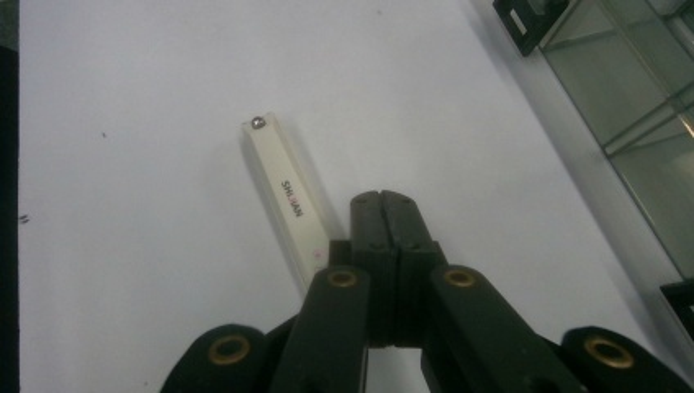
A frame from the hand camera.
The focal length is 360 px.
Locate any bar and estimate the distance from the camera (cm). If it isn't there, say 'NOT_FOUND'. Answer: [282, 184], 11.1 cm
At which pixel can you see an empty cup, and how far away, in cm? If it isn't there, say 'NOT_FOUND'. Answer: NOT_FOUND
